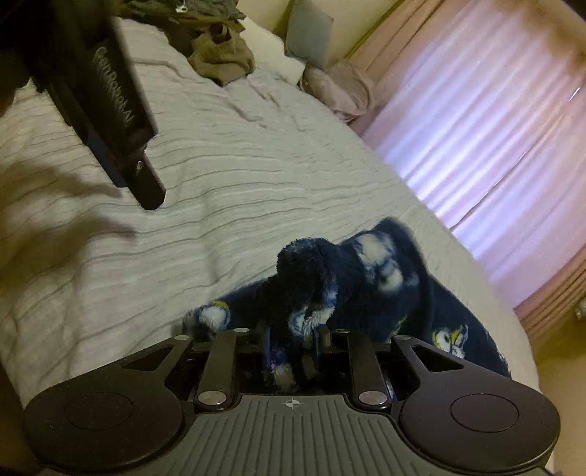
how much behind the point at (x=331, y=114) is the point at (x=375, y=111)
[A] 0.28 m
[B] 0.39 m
B
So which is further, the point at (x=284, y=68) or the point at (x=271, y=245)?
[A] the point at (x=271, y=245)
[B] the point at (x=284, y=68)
B
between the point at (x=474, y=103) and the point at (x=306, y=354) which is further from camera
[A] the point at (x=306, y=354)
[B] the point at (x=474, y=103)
B
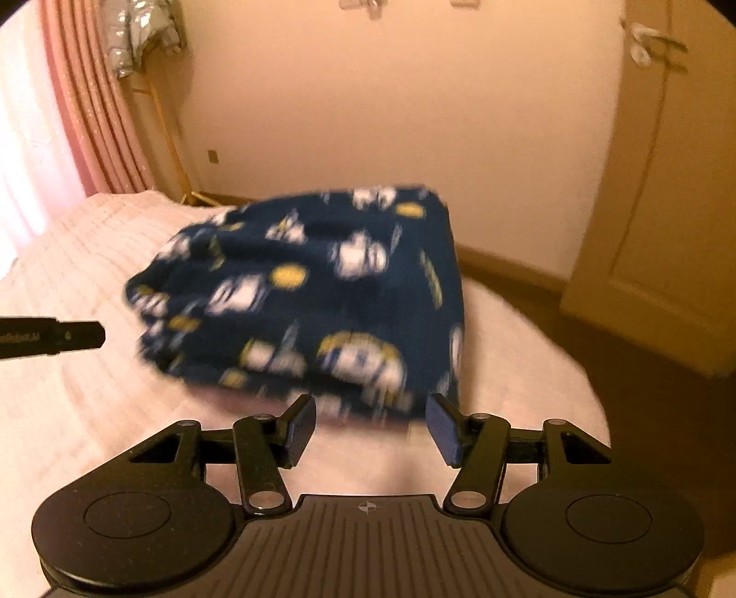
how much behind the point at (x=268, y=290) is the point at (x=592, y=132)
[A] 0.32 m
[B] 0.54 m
B
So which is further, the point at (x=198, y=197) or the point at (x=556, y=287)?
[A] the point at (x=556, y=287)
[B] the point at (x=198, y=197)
B
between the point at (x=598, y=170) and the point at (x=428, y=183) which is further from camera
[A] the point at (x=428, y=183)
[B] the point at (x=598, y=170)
A
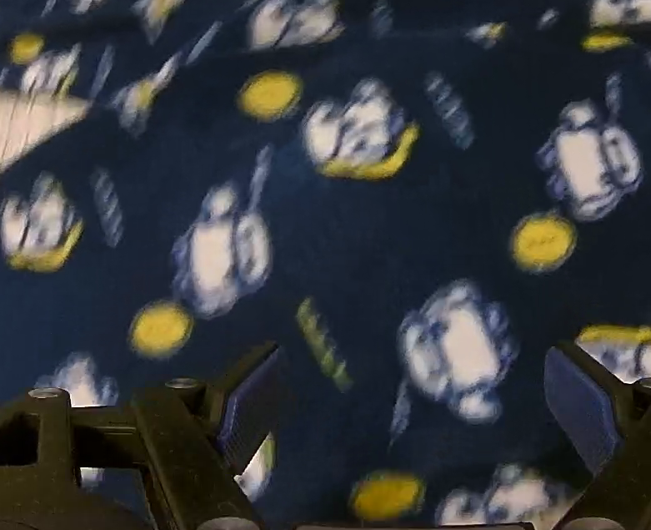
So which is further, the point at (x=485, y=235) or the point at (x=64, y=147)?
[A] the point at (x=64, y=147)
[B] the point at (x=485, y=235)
A
